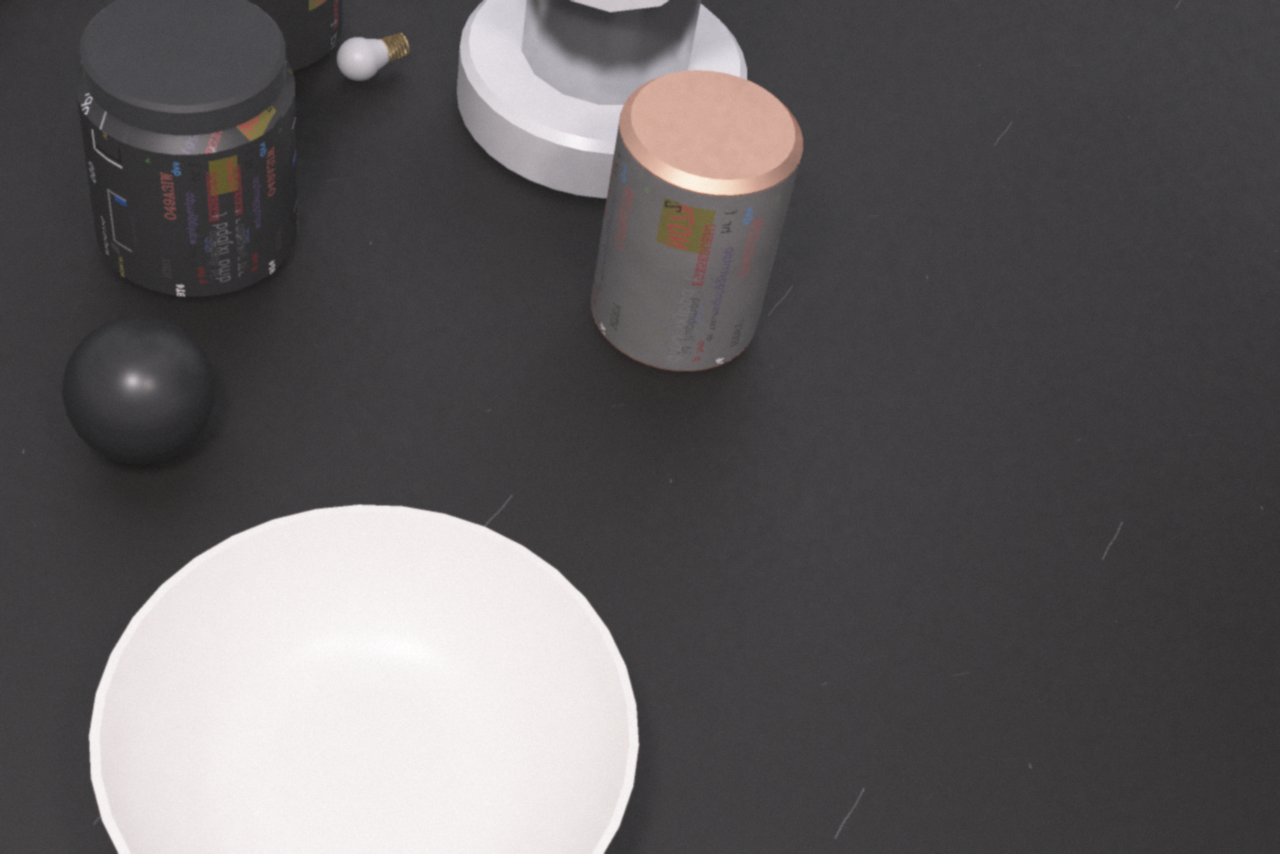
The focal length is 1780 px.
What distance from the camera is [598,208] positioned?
0.828 metres

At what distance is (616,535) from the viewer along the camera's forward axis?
0.707 metres

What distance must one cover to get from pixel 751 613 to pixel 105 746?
247 millimetres

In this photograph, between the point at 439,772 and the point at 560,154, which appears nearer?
the point at 439,772

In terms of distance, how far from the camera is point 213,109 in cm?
68.4

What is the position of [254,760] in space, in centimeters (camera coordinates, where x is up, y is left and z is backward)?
(-11.6, 13.4, -61.8)

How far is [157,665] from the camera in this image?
1.989 ft

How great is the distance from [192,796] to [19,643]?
9.6 cm

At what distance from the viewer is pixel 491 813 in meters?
0.617

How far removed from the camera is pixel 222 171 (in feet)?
2.309

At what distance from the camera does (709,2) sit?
942 millimetres

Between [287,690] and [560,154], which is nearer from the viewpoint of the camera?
[287,690]

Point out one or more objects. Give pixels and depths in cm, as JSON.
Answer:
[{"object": "bulb", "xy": [370, 55], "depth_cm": 85.0}]

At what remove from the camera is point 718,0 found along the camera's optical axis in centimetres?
94.4

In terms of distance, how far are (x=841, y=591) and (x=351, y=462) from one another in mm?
201

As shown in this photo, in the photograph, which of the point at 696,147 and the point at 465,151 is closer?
the point at 696,147

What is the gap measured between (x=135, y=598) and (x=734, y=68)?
0.382 meters

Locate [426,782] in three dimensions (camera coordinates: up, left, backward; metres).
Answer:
(-0.124, 0.074, -0.622)
